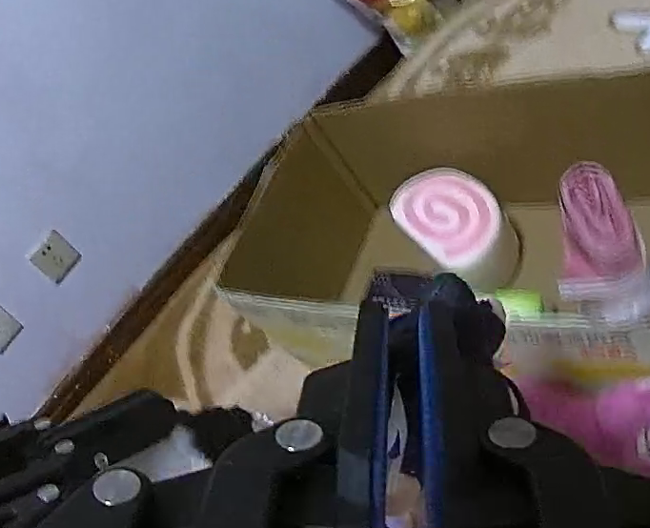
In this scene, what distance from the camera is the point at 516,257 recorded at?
0.350 meters

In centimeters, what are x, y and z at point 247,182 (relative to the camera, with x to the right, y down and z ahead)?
(-18.4, -18.8, 137.3)

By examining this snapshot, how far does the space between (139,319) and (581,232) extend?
1.232m

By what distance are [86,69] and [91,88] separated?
0.041 m

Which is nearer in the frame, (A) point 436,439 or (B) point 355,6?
(A) point 436,439

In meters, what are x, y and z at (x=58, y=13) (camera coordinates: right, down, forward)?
(-0.542, -0.464, 1.000)

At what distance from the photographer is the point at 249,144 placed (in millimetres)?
1352

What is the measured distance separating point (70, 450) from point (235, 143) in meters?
1.201

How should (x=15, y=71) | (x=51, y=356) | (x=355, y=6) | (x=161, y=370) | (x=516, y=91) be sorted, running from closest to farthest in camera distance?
(x=516, y=91)
(x=161, y=370)
(x=15, y=71)
(x=51, y=356)
(x=355, y=6)

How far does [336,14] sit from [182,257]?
0.691m

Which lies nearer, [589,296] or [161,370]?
[589,296]

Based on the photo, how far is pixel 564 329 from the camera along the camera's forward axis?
0.211m

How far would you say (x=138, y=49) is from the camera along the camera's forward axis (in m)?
1.117

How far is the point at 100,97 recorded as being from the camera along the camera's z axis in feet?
3.644

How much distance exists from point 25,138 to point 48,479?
41.88 inches

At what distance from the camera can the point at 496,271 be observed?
33.3 cm

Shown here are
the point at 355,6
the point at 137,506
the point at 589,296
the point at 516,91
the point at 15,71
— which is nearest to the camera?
the point at 137,506

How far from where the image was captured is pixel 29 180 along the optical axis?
107.9 cm

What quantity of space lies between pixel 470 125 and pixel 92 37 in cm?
98.1

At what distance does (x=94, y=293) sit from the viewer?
123.6 centimetres

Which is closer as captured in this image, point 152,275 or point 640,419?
point 640,419

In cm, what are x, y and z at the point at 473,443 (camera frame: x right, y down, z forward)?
(2.0, 2.5, 7.7)

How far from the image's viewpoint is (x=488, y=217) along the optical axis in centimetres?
33.0
